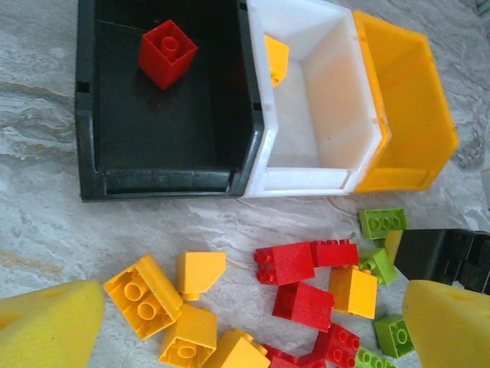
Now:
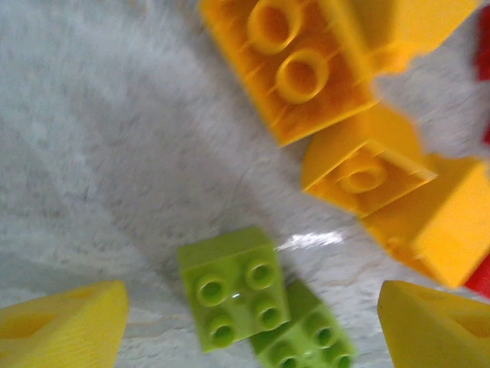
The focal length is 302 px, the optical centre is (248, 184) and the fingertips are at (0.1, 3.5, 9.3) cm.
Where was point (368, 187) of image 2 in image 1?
[191, 355]
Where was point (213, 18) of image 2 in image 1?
[108, 289]
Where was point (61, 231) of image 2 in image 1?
out of view
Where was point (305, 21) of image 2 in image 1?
[146, 289]
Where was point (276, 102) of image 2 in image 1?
[139, 319]
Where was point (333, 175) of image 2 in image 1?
[172, 350]
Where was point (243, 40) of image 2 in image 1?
[123, 294]
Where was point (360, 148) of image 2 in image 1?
[175, 338]
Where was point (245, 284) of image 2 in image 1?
out of view
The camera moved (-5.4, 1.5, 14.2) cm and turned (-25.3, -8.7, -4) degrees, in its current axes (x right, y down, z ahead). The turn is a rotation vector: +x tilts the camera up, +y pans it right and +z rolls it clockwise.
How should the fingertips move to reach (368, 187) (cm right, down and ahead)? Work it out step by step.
In image 1: (191, 355)
Lens distortion: small
Without the rotation = (191, 355) rotated by (25.3, 8.7, 4) degrees = (237, 203)
Parallax in x = 237 − 368 = -131 px
Pixels from centre = 237 − 248 = -11 px
Depth = (focal length × move right − pixels from centre × move ahead) / parallax = (302 × (-5.4) − (-11) × 14.2) / (-131) = (-1630.8 − (-156.2)) / (-131) = -1474.6 / (-131) = 11.3 cm
Right of the camera = (x − centre x) × depth / focal length = (368 − 248) × 11.3 / 302 = 4.5 cm
Down from the camera = (y − centre y) × depth / focal length = (187 − 184) × 11.3 / 302 = 0.1 cm
From the fingertips = (right, down, depth) − fingertips = (4.5, 0.1, 11.3) − (0.1, 3.5, 9.3) = (4.4, -3.4, 2.0) cm
Would the fingertips close on that exact spot? no
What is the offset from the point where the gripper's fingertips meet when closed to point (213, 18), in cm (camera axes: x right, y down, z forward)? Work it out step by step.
In image 1: (108, 289)
Lens distortion: small
Without the rotation = (108, 289) rotated by (25.3, 8.7, 4) degrees = (164, 142)
Parallax in y = 142 − 18 = 124 px
Pixels from centre = 142 − 184 = -42 px
Depth = (focal length × move down − pixels from centre × move ahead) / parallax = (302 × 1.5 − (-42) × 14.2) / 124 = (453 − (-596.4)) / 124 = 1049.4 / 124 = 8.5 cm
Right of the camera = (x − centre x) × depth / focal length = (213 − 248) × 8.5 / 302 = -1.0 cm
Down from the camera = (y − centre y) × depth / focal length = (18 − 184) × 8.5 / 302 = -4.7 cm
From the fingertips = (right, down, depth) − fingertips = (-1.0, -4.7, 8.5) − (0.1, 3.5, 9.3) = (-1.1, -8.2, -0.8) cm
Would the fingertips close on that exact spot? no
